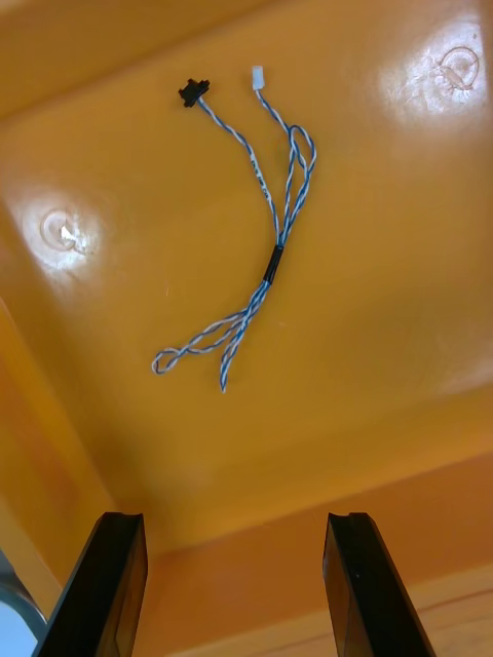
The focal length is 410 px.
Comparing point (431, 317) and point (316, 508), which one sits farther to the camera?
point (316, 508)

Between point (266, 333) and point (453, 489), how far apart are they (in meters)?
0.143

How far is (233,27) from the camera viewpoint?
0.600ft

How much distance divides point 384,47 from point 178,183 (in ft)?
0.376

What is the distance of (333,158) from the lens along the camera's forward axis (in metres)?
0.199

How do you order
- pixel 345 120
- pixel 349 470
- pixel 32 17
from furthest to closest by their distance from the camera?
pixel 349 470
pixel 345 120
pixel 32 17

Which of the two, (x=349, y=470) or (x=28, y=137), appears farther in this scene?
(x=349, y=470)

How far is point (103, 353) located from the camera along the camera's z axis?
0.748ft

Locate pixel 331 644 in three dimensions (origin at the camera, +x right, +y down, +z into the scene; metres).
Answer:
(0.048, 0.162, 0.205)

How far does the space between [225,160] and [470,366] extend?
0.580 feet

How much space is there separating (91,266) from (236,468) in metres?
0.146

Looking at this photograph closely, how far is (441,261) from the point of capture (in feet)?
0.697

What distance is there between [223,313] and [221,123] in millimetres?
94

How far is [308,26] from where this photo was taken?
183mm

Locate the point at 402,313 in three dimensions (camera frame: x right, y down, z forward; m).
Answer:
(0.090, -0.008, 0.221)

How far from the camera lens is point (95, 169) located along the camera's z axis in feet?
0.659

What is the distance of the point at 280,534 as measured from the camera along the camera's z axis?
0.819 ft

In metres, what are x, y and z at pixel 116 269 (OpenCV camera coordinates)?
(-0.064, -0.031, 0.215)

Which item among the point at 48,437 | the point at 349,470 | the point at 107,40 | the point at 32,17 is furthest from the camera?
the point at 349,470

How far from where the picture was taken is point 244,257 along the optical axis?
21.2 cm

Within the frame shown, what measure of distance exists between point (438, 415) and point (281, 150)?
17.4cm

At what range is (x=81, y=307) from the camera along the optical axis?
220 millimetres
